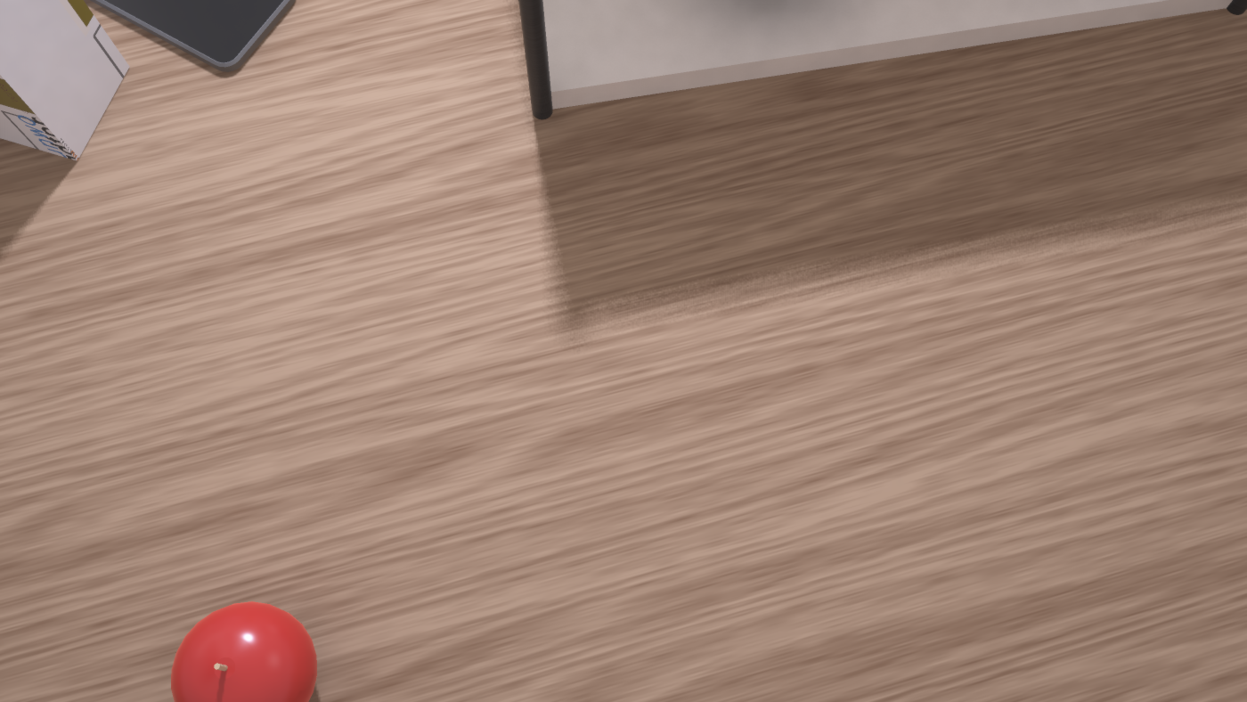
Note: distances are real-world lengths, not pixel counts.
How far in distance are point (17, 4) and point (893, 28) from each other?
47.3 cm

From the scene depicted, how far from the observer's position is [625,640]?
543 mm

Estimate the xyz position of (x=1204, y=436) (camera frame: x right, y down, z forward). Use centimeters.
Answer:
(30.8, 4.5, 58.3)

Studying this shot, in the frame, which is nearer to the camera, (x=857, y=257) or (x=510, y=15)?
(x=857, y=257)

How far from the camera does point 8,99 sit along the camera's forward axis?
578 millimetres

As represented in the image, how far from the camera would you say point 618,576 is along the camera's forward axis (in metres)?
0.554

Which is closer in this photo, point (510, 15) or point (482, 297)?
point (482, 297)

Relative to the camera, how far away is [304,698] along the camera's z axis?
0.500m

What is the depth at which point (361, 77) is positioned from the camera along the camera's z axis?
2.146ft

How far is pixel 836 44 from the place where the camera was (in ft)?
2.115

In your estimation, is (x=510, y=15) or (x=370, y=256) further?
(x=510, y=15)

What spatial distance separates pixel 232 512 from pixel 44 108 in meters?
0.242

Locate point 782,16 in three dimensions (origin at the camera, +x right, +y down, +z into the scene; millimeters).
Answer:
(94, -198, 651)

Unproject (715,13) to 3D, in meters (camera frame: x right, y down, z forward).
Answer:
(0.055, -0.200, 0.651)

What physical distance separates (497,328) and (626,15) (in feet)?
0.672

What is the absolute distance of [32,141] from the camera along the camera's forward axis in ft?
2.049

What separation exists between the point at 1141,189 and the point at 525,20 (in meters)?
0.364

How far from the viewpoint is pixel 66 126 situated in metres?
0.613

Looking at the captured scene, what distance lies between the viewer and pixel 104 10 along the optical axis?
66.9 centimetres

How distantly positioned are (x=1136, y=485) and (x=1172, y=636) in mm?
76

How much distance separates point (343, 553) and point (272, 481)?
0.179 feet
